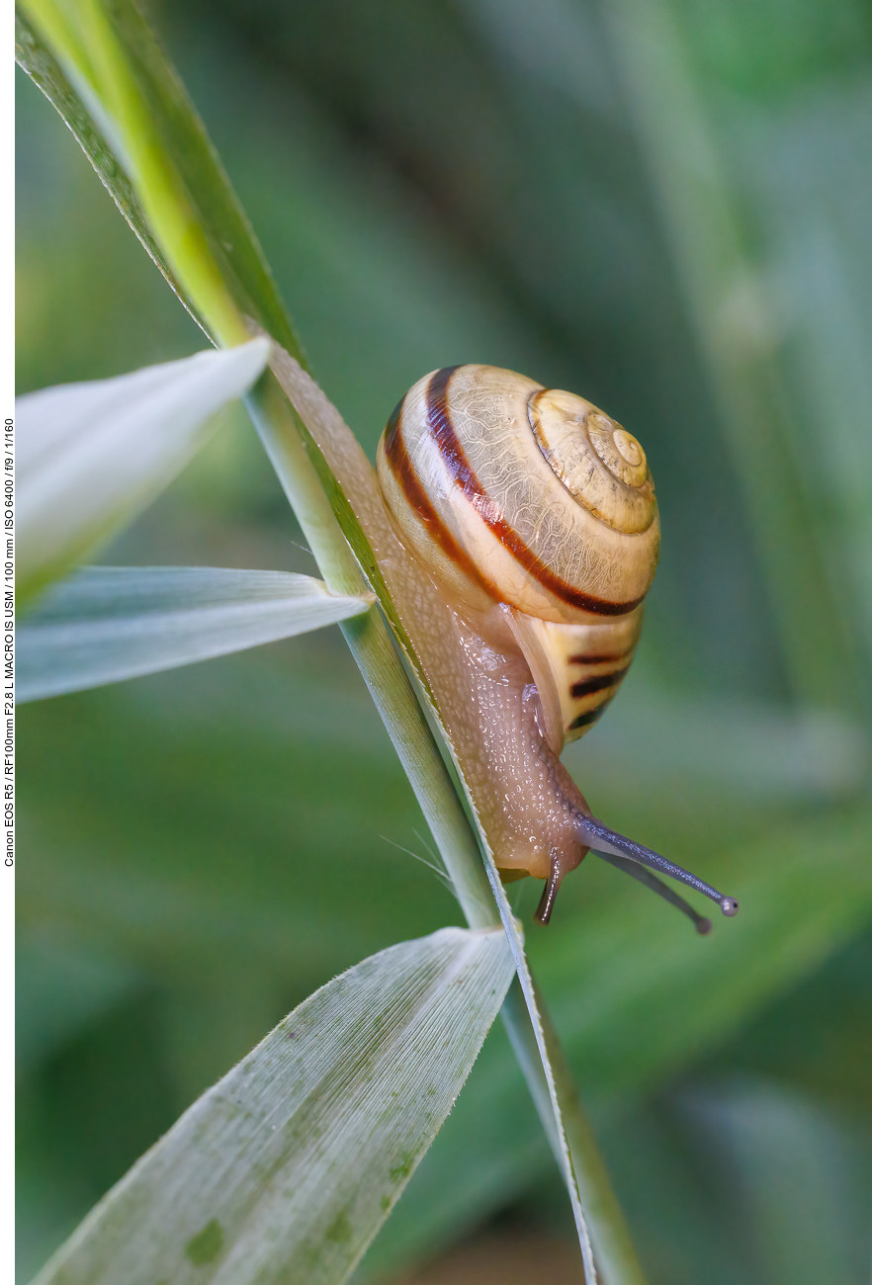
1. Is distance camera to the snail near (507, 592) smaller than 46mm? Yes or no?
No.
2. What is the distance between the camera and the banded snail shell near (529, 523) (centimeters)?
7.1cm.
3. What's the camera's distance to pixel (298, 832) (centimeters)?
9.3cm.
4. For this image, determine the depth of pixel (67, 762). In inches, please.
3.5in.
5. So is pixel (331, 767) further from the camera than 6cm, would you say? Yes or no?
Yes.
